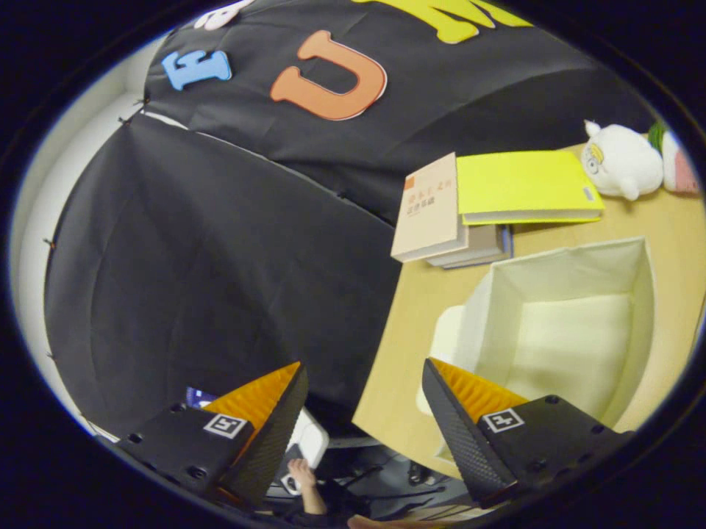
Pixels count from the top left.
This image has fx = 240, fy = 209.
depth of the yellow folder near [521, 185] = 12.4 inches
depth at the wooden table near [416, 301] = 22.4 inches
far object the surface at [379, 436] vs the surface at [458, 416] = The surface at [379, 436]
